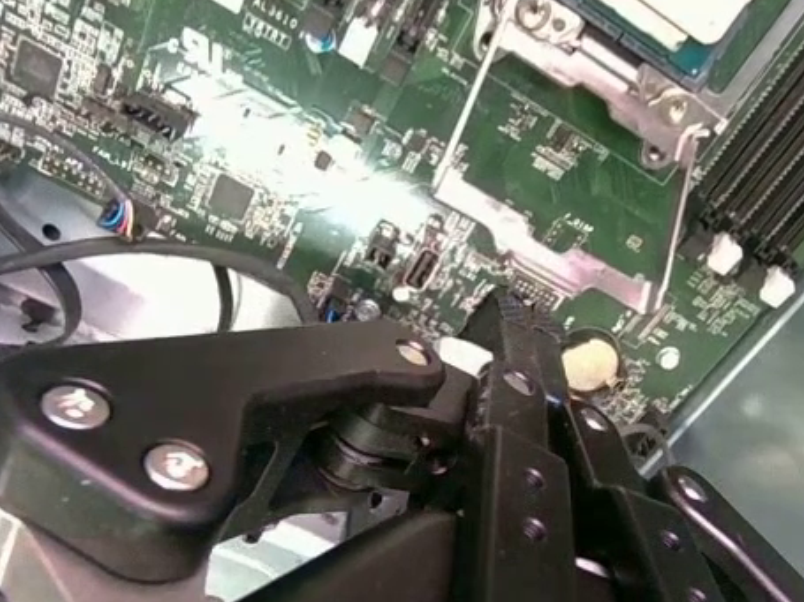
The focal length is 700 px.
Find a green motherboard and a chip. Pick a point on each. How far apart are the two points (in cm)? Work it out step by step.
Green motherboard: at (295, 154), depth ≈ 19.9 cm
Chip: at (36, 69), depth ≈ 18.7 cm
Gap in the image plane ≈ 7.0 cm
Depth gap = 19.9 - 18.7 = 1.2 cm
Straight-line distance = sqrt(gap in the image plane^2 + depth gap^2) = sqrt(7.0^2 + 1.2^2) = 7.1 cm
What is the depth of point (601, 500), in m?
0.102
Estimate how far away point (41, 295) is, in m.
0.239
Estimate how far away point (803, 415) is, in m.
0.235
